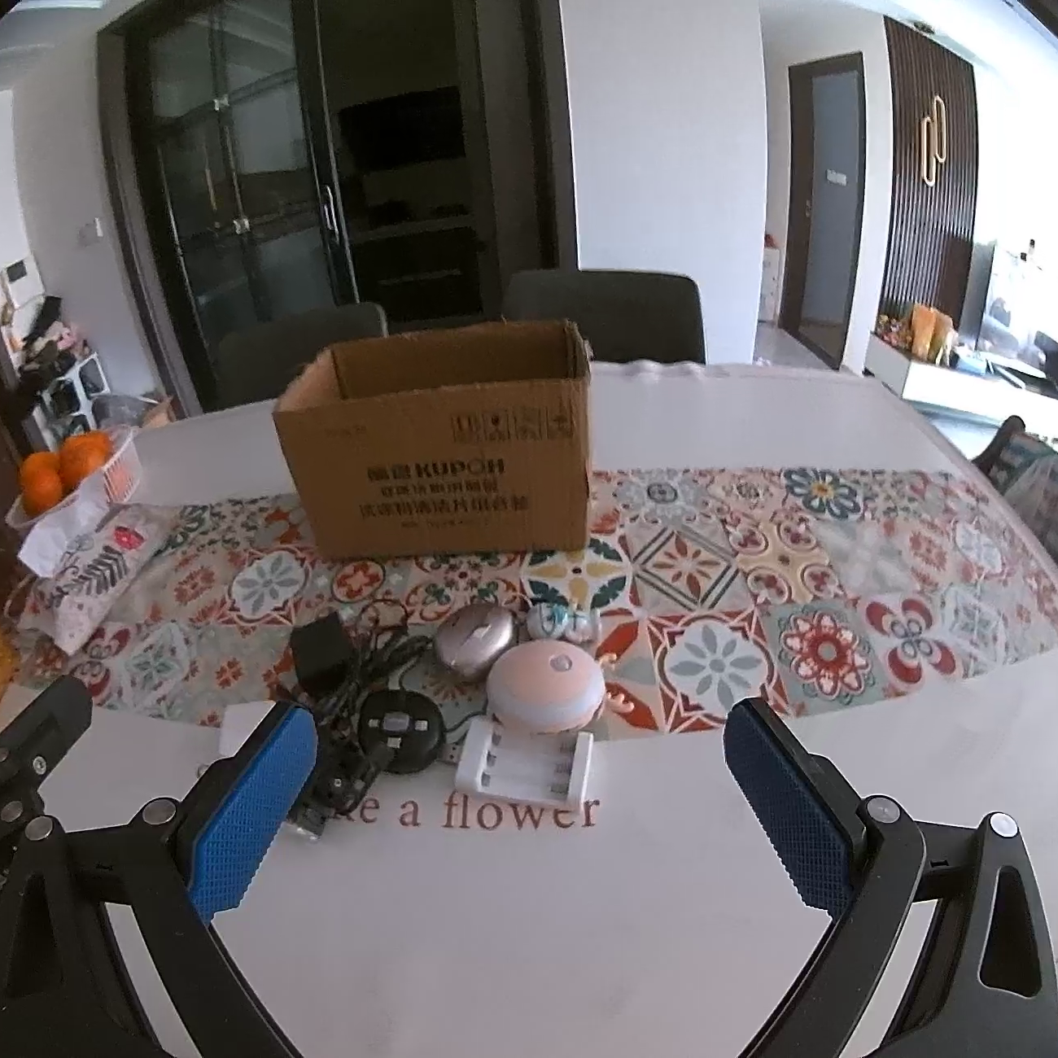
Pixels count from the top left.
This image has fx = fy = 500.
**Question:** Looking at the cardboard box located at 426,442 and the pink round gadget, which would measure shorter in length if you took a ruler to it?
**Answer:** pink round gadget

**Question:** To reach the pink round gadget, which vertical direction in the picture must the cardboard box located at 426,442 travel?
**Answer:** down

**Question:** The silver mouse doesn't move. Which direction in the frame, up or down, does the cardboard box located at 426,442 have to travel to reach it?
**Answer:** down

